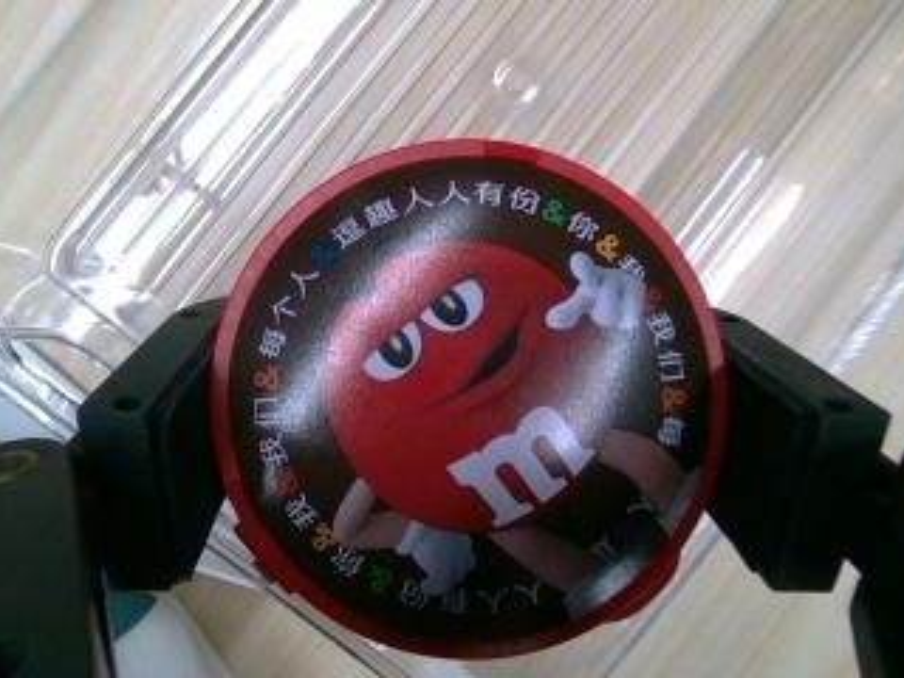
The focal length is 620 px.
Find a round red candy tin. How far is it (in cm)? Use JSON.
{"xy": [467, 360], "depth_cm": 6.7}
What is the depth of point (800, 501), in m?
0.069
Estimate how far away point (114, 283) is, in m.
0.178
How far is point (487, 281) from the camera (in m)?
0.066
